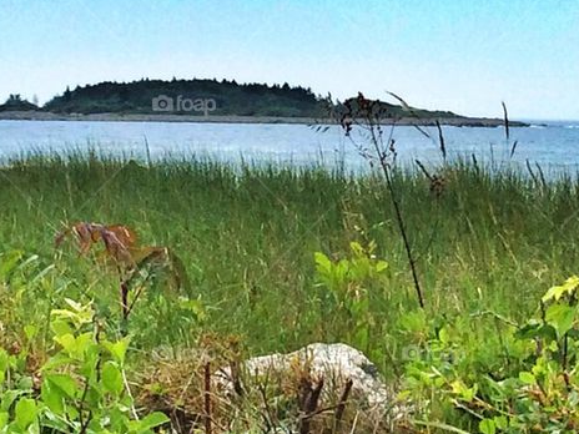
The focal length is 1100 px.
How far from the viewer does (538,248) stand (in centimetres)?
672

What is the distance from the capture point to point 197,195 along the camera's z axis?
1032 centimetres

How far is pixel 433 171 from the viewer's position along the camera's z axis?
35.1 feet

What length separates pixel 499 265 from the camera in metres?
6.10

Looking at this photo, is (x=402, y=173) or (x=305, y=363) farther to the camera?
(x=402, y=173)

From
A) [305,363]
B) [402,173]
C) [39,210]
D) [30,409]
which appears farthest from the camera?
[402,173]

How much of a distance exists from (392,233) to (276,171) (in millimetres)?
5797

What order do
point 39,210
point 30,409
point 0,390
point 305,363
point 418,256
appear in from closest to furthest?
point 30,409
point 0,390
point 305,363
point 418,256
point 39,210

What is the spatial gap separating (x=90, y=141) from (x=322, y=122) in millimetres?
10830

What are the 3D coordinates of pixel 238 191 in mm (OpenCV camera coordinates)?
(-491, -254, 10967)

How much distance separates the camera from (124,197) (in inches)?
384

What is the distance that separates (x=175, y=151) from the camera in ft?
52.9

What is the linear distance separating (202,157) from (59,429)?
1155 cm

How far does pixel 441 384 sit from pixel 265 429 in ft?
1.76

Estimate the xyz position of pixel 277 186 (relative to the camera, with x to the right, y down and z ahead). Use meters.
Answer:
(-0.12, -0.31, 11.36)

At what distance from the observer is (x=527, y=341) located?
2929 mm

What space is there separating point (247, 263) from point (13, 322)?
1.72 m

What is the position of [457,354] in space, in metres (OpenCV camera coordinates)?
(0.50, 0.42, 3.29)

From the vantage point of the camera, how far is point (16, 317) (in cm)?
427

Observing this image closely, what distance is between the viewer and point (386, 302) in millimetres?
4818

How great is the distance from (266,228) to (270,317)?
3.12 metres

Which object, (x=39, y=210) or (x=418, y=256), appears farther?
(x=39, y=210)

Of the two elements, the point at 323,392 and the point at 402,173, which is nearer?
the point at 323,392
